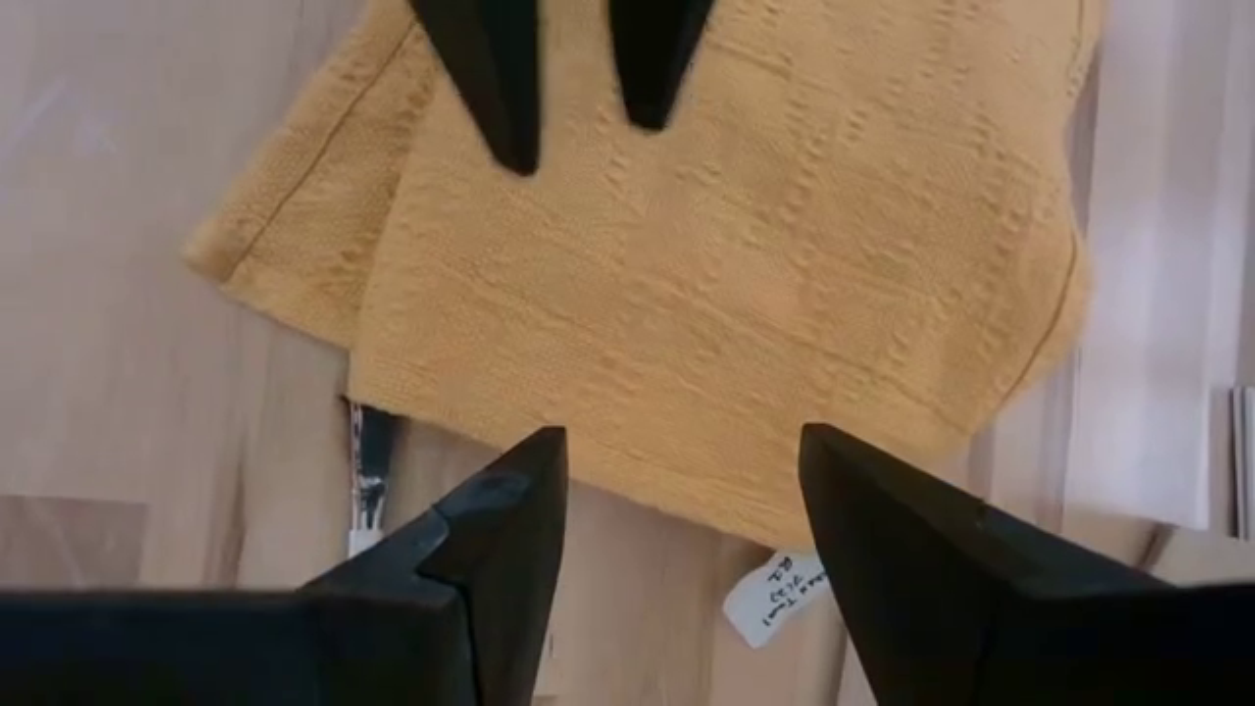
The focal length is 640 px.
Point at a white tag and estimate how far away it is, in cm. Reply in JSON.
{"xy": [775, 591], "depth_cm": 24.3}
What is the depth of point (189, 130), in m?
0.19
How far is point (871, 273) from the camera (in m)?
0.21
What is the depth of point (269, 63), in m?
0.19
